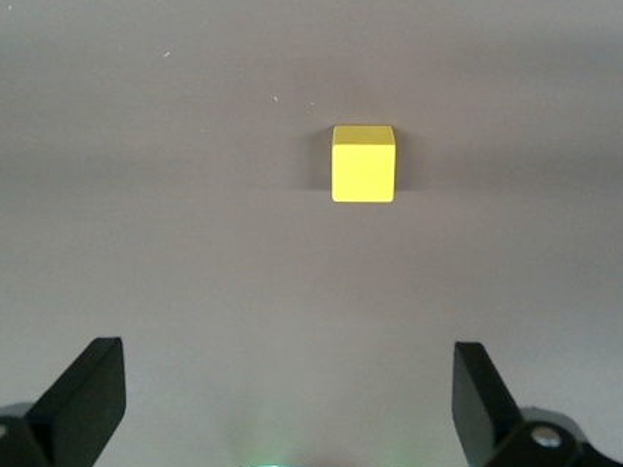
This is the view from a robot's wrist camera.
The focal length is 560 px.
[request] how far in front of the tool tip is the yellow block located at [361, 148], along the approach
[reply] 27.5 centimeters
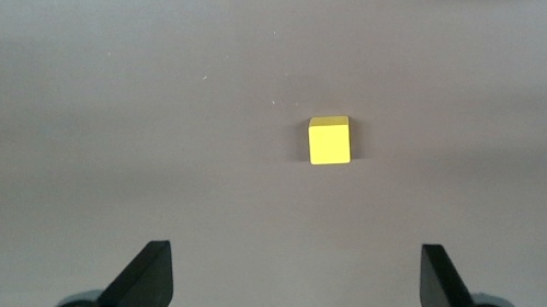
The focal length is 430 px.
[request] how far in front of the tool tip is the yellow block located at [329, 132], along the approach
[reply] 35.7 centimeters
